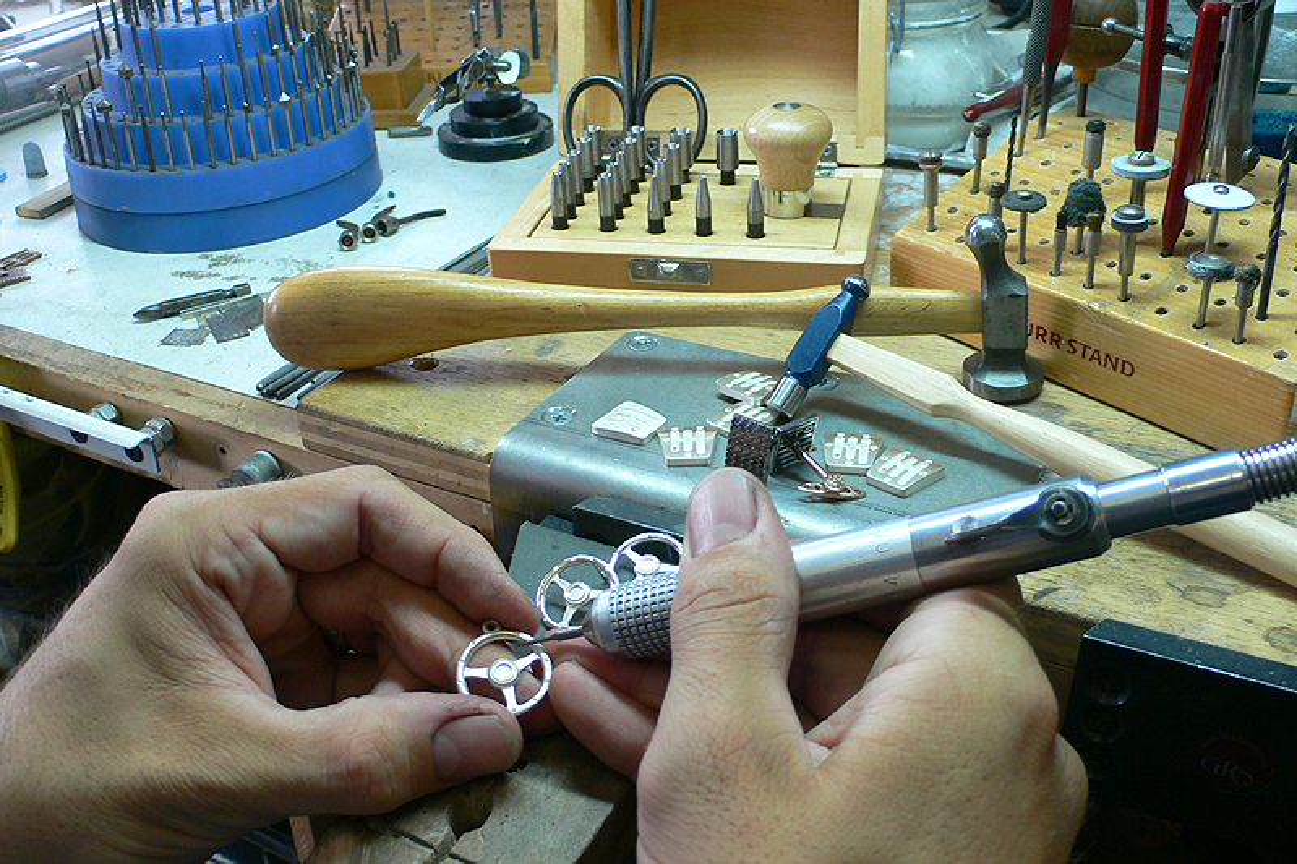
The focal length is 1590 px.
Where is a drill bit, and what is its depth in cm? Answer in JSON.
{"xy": [1276, 226], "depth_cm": 49.4}
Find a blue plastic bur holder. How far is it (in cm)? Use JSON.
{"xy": [226, 195], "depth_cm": 66.5}
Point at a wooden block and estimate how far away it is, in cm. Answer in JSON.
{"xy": [720, 248], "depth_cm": 57.4}
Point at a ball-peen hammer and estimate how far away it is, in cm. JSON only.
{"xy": [532, 307], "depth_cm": 52.7}
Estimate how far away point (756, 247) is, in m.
0.574
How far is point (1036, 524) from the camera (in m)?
0.375
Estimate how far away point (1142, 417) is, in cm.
50.8
